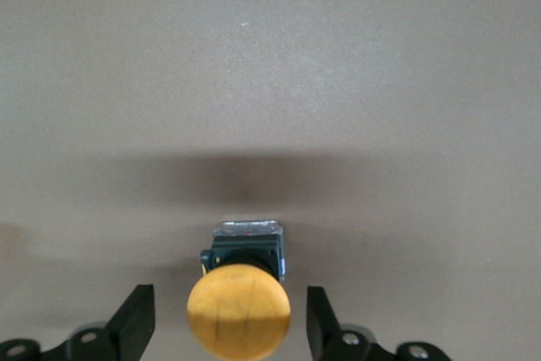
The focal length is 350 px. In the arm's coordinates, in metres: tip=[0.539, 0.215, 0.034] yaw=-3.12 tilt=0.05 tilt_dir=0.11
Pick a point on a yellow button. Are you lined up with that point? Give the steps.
Yellow button: pixel (239, 311)
Spot straight below the gripper: (233, 302)
Offset right in the image ≈ 0.007 m
Offset up in the image ≈ 0.015 m (as if seen from straight overhead; perspective puts the point's pixel below the landing spot)
Image right, in the arm's axes = (cos(yaw), sin(yaw)) = (cos(-3.12), sin(-3.12)) = (-1.000, -0.022)
Image up, in the arm's axes = (-sin(yaw), cos(yaw)) = (0.022, -1.000)
Move = offset right × image right + offset up × image up = 0.007 × (-1.000, -0.022) + 0.015 × (0.022, -1.000) = (-0.007, -0.015) m
New position = tip + move = (0.539, 0.215) + (-0.007, -0.015) = (0.532, 0.200) m
Length of the move = √((-0.007)² + (-0.015)²) = 0.017 m
Lined up (within 0.02 m)? 0.017 < 0.02, so yes
